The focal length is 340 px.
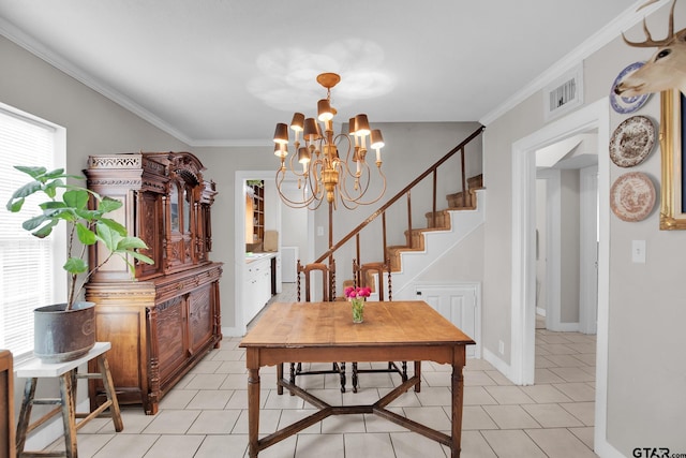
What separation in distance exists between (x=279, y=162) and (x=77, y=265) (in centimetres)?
287

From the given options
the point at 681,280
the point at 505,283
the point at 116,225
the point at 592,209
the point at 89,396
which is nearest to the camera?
the point at 681,280

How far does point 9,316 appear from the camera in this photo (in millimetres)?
2090

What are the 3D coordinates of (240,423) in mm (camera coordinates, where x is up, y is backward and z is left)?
(-1414, -2473, 746)

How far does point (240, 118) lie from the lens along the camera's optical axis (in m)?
3.65

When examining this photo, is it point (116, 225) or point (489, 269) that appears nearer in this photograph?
point (116, 225)

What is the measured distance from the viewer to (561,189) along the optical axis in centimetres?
460

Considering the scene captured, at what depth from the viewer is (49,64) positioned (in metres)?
2.31

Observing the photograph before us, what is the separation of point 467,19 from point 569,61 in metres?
0.96

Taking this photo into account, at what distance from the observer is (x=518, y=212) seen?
3076 mm

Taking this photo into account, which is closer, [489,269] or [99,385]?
[99,385]

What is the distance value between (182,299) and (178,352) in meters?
0.47

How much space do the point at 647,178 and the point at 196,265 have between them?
148 inches

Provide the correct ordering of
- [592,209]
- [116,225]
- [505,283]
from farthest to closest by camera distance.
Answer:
[592,209], [505,283], [116,225]

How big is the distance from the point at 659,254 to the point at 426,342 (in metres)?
1.29

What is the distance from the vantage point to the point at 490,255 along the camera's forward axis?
11.8 ft

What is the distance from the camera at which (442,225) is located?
13.6ft

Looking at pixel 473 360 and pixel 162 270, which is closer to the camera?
pixel 162 270

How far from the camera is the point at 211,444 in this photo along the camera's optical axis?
7.31 feet

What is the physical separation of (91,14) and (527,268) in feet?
11.8

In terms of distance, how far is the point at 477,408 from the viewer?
2664 mm

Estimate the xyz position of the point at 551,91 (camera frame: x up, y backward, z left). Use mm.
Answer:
(1056, -2611, -1604)

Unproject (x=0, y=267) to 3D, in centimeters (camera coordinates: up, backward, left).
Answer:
(-23, -204, 206)
